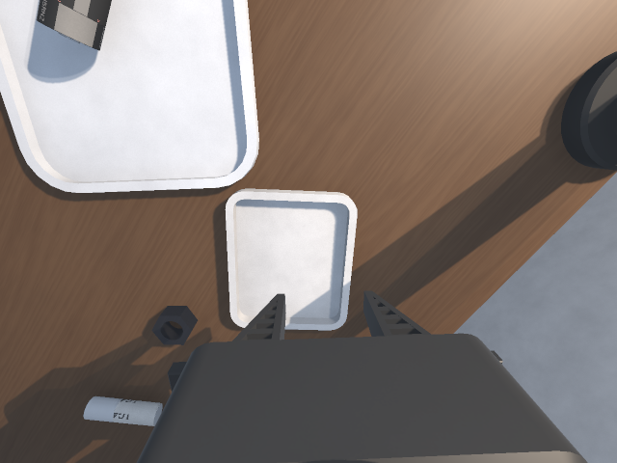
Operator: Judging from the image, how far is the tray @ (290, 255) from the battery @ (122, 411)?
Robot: Around 24.3 centimeters
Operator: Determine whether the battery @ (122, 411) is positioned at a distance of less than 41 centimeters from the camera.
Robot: Yep
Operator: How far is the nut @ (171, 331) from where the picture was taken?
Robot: Around 28.0 centimeters
